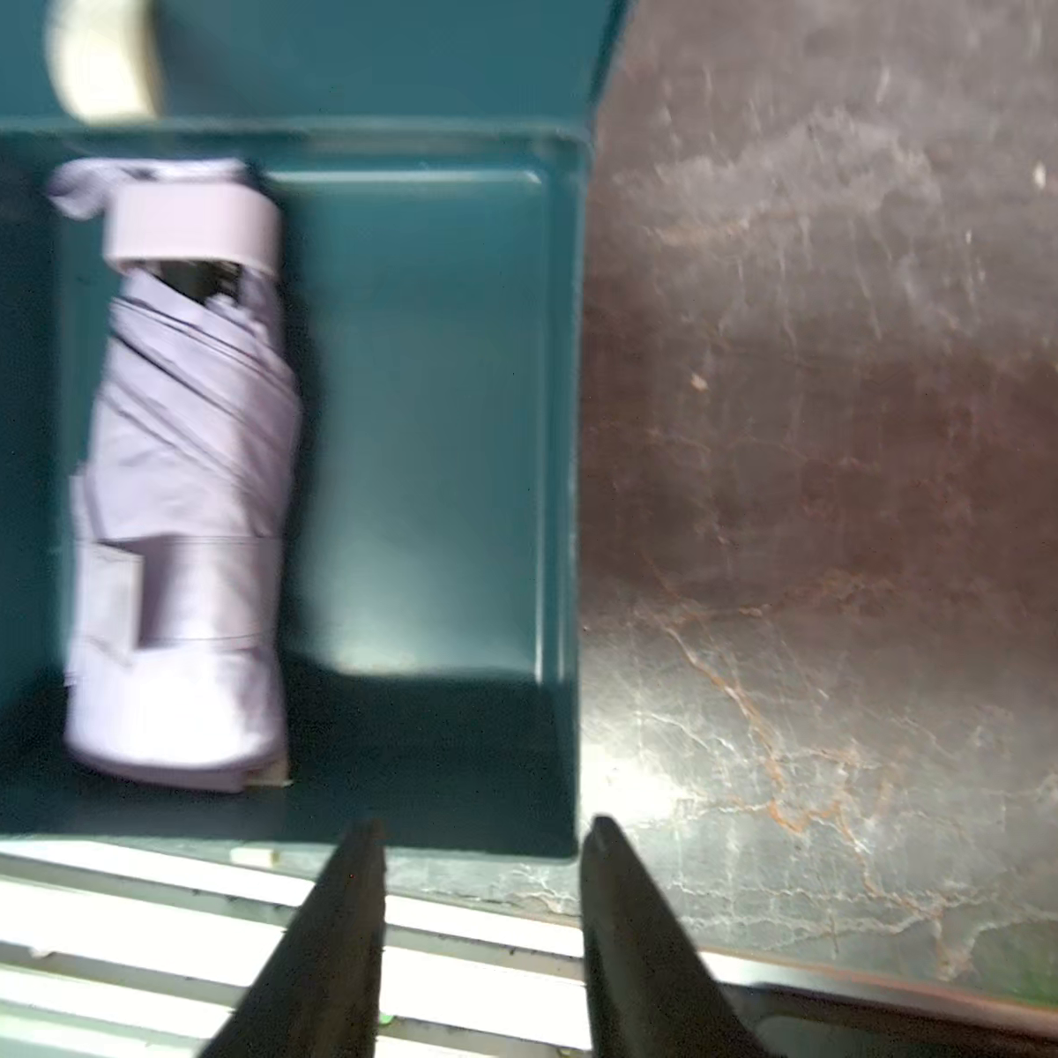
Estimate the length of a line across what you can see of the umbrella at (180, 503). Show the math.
Physical size: about 17.9 cm
Opposite edges: (168, 162), (190, 787)
Size in the image = sqrt((190 - 168)^2 + (787 - 162)^2) = 625 px
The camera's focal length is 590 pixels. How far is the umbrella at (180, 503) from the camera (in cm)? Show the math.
Depth = focal length * physical size / size in the image = 590 * 17.9 / 625 = 16.9 cm
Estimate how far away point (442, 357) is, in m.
0.21
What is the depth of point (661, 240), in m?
0.21
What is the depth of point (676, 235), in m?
0.21
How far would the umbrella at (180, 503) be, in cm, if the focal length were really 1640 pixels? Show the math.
Depth = focal length * physical size / size in the image = 1640 * 17.9 / 625 = 47.0 cm
